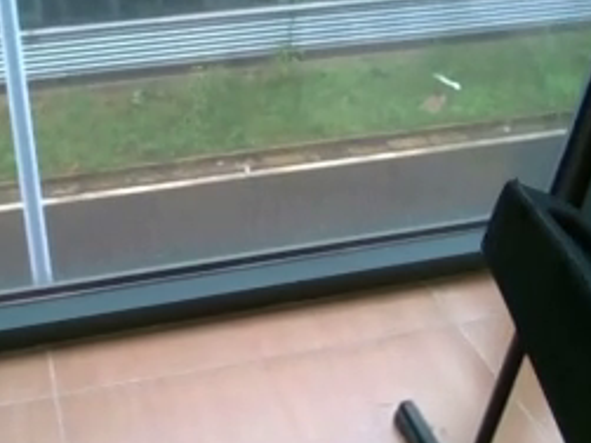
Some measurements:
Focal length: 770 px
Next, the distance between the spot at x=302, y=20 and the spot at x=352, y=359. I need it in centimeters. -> 66.1 cm.
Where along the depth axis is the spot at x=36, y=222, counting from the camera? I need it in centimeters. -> 135.0 cm.
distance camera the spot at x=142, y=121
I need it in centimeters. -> 132.4 cm.
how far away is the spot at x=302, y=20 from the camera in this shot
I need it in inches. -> 52.8 in.
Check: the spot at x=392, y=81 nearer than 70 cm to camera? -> No.
